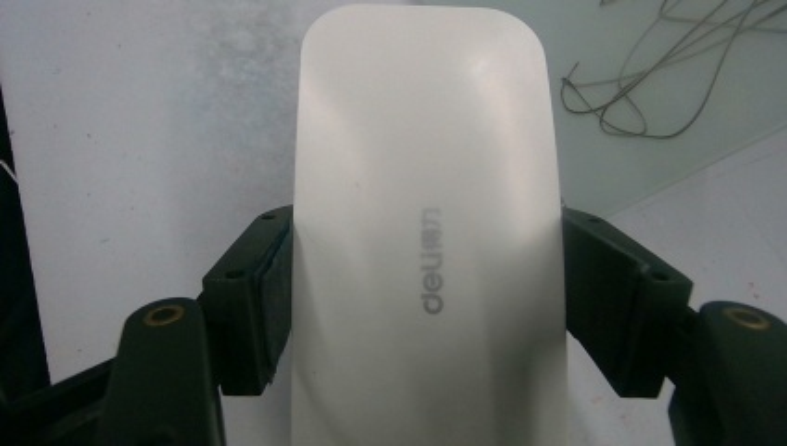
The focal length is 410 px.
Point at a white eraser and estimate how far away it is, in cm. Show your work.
Pixel: (429, 301)
Edges: (296, 225), (559, 225)
Size in the image = 559 - 296 = 263 px
Physical size ≈ 5.9 cm
Depth = focal length * physical size / size in the image = 410 * 5.9 / 263 = 9.2 cm
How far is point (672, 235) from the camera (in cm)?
22.1
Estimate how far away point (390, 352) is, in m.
0.088
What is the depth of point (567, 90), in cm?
19.4
